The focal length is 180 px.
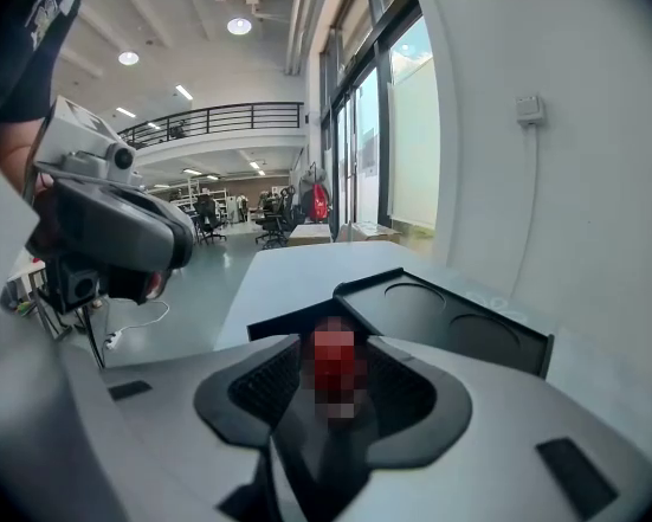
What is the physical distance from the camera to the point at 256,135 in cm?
397.2

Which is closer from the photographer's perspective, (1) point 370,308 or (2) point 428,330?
(2) point 428,330

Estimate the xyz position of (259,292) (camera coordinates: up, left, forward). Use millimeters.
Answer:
(-74, 153, 399)

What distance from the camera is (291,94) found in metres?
3.796

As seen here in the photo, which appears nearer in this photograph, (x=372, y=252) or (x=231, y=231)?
(x=372, y=252)

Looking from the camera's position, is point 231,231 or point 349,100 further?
point 231,231

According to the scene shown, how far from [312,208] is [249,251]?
1.523 metres

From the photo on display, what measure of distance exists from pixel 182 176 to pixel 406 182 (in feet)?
21.077

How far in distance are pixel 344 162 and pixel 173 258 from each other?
278.5 cm

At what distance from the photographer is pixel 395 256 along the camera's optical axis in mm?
633

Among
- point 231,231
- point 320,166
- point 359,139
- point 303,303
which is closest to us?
point 303,303

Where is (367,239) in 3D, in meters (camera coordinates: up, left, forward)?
(0.141, -0.274, 1.156)

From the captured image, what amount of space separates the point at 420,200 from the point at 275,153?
4768 mm

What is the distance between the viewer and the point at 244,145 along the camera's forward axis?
4.004 metres

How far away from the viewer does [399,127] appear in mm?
1266

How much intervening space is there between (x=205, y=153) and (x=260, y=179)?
69.90 inches

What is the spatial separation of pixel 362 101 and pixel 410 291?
2.533 meters

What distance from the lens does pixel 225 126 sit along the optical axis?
12.481ft

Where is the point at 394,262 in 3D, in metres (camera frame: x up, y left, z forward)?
(-0.005, -0.227, 0.567)

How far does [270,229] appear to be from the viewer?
3561mm

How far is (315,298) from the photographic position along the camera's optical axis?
374 millimetres

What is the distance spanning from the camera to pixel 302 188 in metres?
3.102

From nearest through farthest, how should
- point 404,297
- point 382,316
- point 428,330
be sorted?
point 428,330 < point 382,316 < point 404,297
